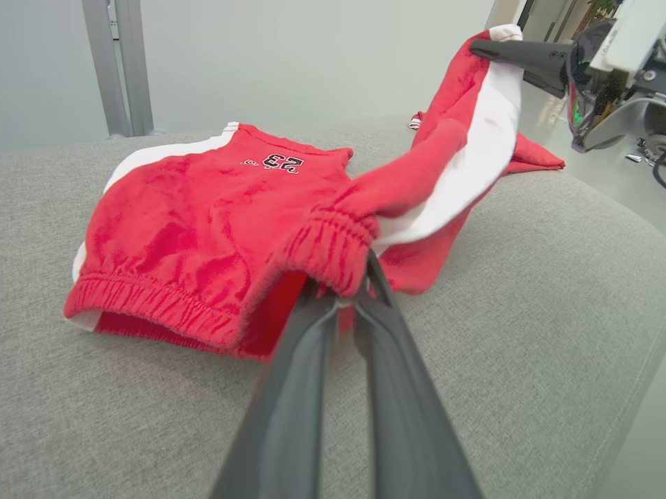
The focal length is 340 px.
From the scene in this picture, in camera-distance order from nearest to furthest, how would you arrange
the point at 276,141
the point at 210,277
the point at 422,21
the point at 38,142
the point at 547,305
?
1. the point at 210,277
2. the point at 547,305
3. the point at 276,141
4. the point at 38,142
5. the point at 422,21

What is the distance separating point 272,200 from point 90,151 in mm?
201

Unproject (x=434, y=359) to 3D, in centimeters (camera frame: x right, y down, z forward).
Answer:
(6.5, 7.0, 21.7)

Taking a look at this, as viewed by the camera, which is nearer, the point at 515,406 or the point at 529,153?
the point at 515,406

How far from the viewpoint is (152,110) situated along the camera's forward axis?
615mm

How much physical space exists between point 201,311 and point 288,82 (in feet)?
2.302

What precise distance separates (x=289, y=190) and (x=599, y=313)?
29.8 centimetres

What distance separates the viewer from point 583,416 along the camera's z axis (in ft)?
0.738

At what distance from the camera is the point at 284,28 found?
65.7 centimetres

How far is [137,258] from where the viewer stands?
18.0 centimetres

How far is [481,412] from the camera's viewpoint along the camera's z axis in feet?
0.667

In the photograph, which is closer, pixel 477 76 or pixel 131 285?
pixel 131 285

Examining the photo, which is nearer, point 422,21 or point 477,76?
point 477,76

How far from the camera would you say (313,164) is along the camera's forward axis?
1.121 feet

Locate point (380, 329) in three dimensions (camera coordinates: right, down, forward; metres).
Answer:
(0.010, 0.017, 0.073)

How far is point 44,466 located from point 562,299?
1.198 ft

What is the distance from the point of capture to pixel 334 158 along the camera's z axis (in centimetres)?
36.0

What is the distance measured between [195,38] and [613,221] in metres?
0.722

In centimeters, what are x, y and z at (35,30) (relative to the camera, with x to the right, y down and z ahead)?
(-43.0, -31.7, 45.3)

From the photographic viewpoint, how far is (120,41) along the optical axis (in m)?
0.525

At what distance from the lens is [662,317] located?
0.320 m

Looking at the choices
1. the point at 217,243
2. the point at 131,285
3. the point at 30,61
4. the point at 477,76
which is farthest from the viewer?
the point at 30,61

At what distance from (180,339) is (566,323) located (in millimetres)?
293
